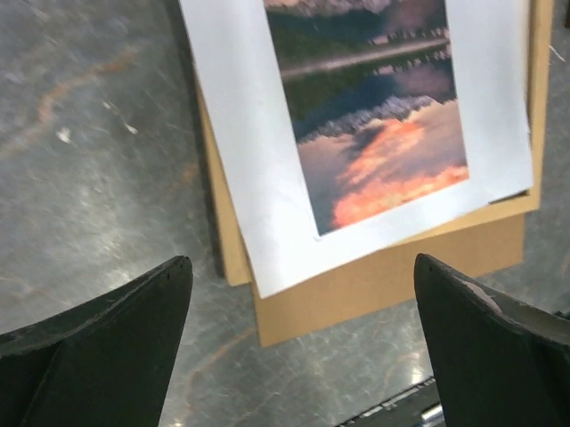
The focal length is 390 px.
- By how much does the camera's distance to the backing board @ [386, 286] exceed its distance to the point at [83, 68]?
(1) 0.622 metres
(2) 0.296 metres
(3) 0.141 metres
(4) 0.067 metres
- 3
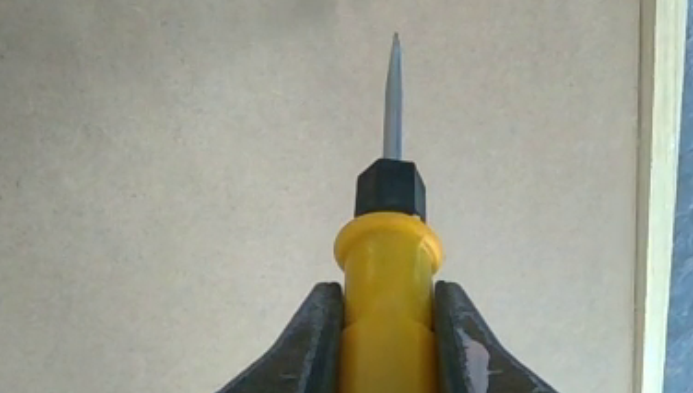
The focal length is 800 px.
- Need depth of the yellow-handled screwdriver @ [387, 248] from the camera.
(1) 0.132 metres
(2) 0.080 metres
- 1
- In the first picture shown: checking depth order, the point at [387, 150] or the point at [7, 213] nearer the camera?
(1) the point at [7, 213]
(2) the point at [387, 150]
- 1
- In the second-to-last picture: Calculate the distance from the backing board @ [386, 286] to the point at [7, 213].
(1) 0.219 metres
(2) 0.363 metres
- 2
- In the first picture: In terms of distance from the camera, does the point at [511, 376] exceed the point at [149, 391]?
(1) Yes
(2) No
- 2
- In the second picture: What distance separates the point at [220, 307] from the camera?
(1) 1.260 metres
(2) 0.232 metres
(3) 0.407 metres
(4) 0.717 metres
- 2
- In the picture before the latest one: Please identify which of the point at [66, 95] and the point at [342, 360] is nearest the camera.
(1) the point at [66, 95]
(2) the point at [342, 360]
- 1
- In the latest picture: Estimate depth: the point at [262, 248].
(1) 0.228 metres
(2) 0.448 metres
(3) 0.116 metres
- 1
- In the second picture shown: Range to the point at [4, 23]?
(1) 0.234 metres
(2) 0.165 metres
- 2
